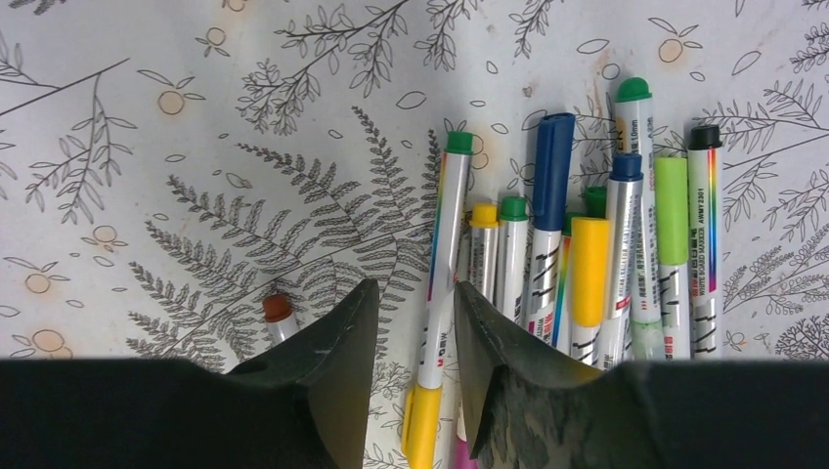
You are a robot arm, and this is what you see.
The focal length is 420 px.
- required jaw opening for the yellow cap at pixel column 591, row 229 (centimetres): 1.2
- the pen at pixel column 421, row 414–the yellow cap at pixel column 591, row 229 distance (centimetres): 9.9
- the pen at pixel column 421, row 414 camera depth (centimetres): 17.2
